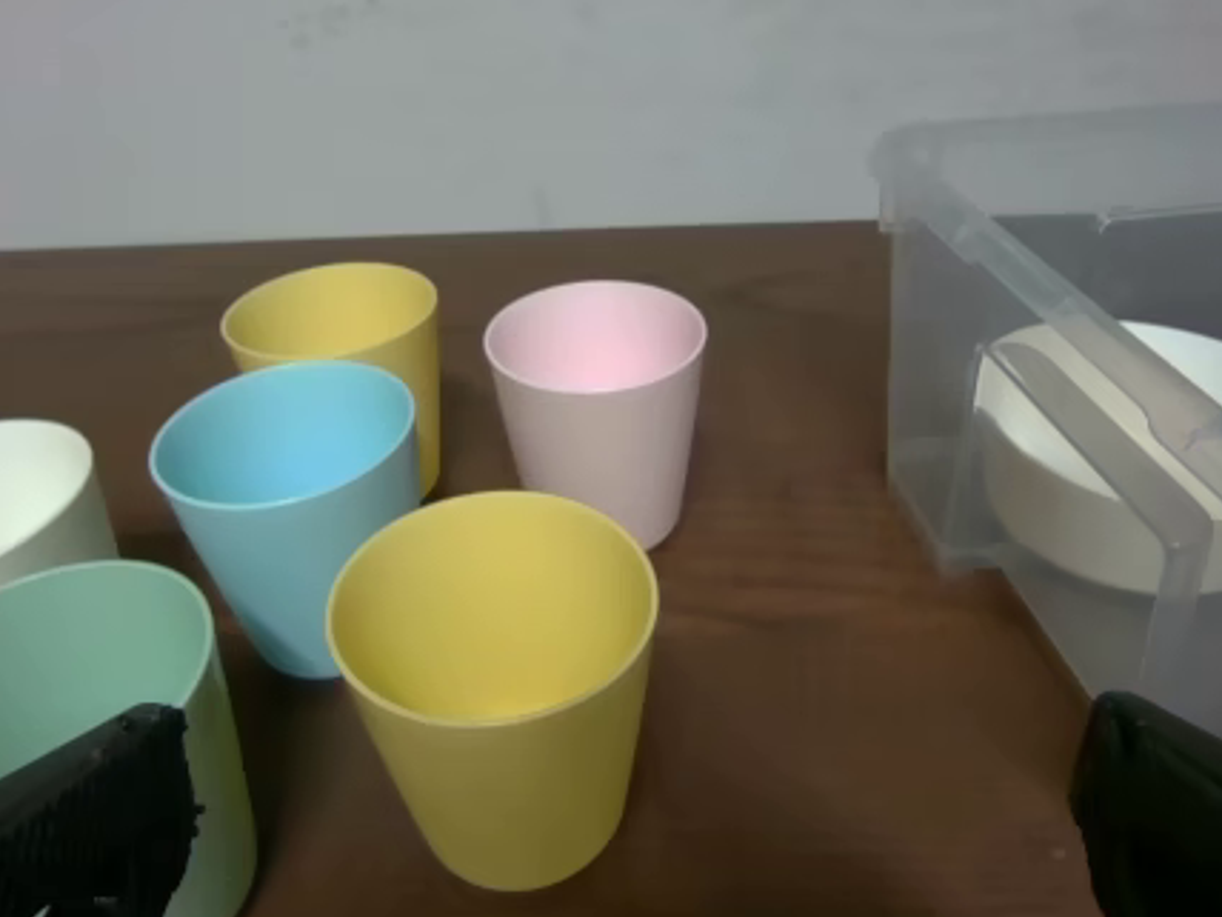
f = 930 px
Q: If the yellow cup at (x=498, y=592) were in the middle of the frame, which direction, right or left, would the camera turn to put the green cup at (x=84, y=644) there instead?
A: left
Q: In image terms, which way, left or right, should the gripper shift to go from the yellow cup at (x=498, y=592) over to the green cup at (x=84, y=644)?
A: left
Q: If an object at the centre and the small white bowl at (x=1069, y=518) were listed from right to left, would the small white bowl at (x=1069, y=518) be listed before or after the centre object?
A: before
